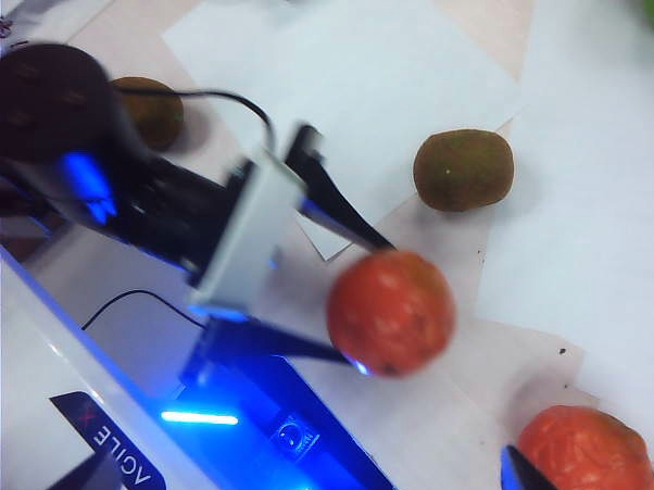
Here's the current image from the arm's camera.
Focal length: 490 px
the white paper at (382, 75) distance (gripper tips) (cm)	39.0
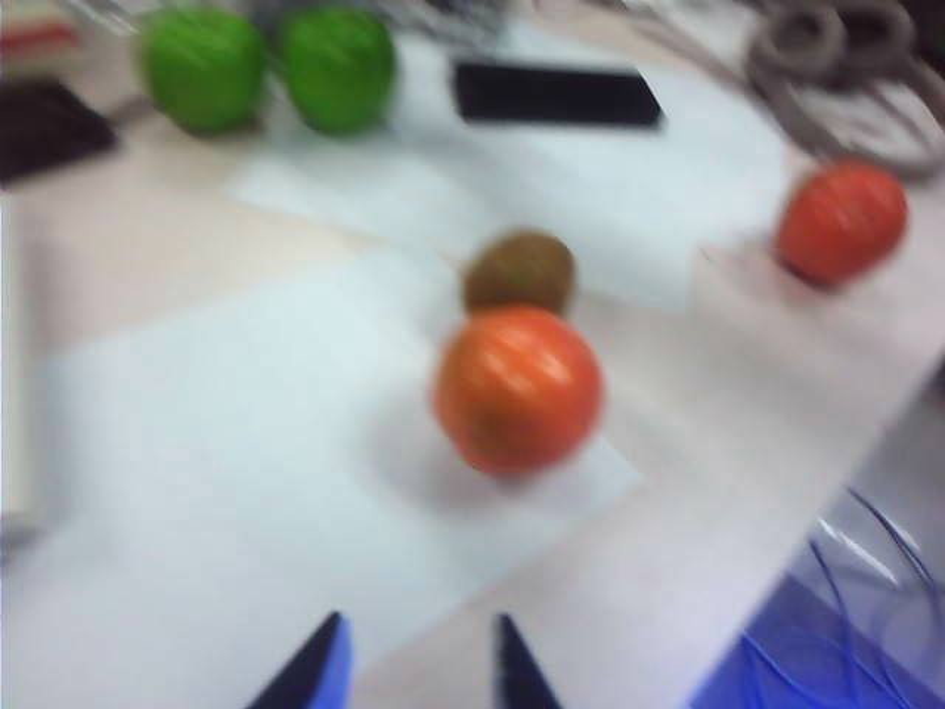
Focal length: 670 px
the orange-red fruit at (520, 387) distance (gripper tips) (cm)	16.8
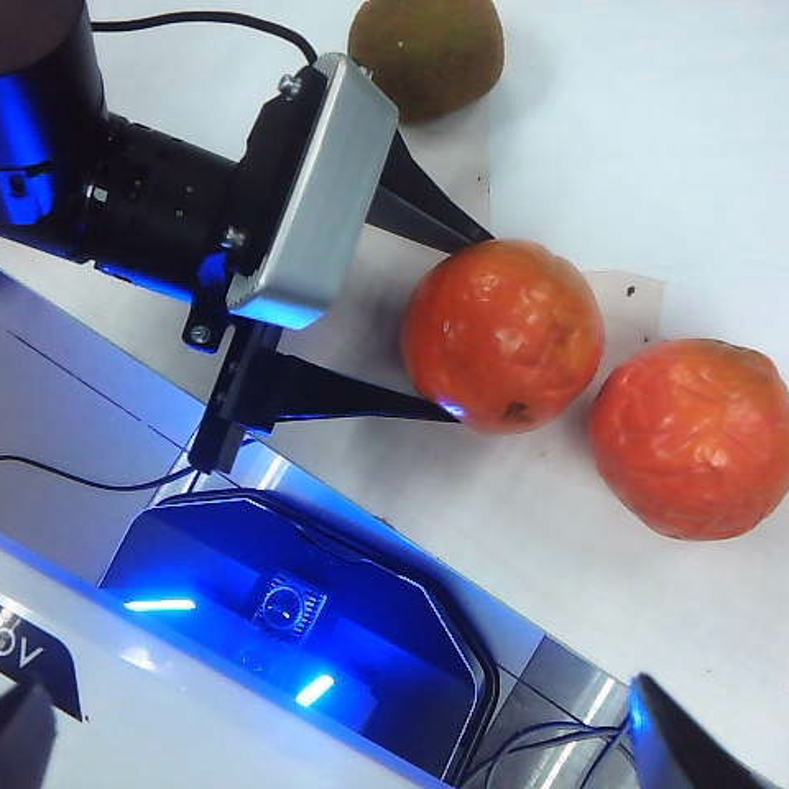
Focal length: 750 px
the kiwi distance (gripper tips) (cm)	30.1
